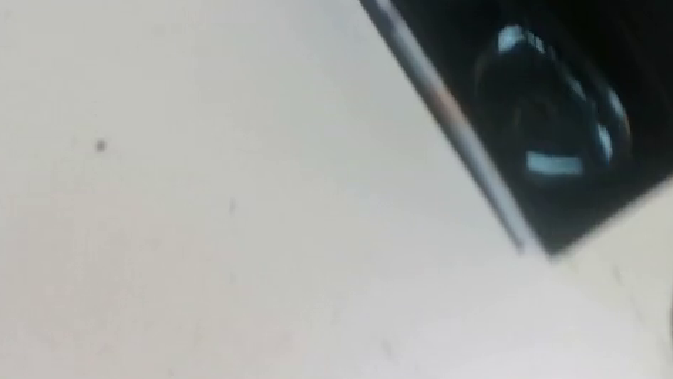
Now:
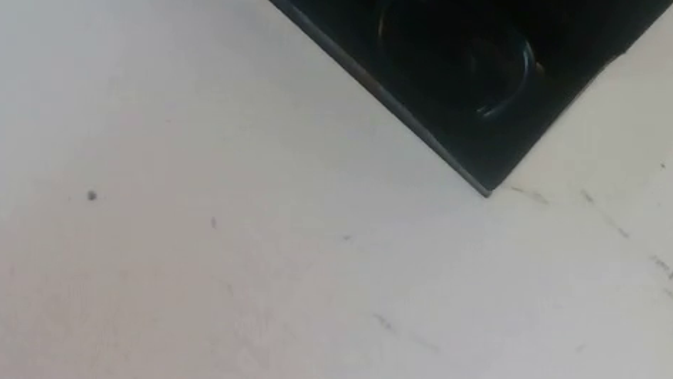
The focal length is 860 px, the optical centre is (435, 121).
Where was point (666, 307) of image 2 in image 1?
[669, 372]
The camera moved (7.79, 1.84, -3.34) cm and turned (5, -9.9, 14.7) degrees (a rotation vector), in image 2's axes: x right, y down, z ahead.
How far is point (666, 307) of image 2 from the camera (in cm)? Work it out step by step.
Match in image 1: (669, 372)
Lens distortion: small
Without the rotation = (669, 372) rotated by (-5, 9.9, -14.7) degrees = (920, 381)
Parallax in x = 920 - 666 = 254 px
Pixels from centre = 920 - 435 = 485 px
Depth = (focal length × move right - pixels from centre × move ahead) / parallax = (860 × 7.79 - 485 × (-3.34)) / 254 = (6699.4 - (-1619.9)) / 254 = 8319.3 / 254 = 32.8 cm
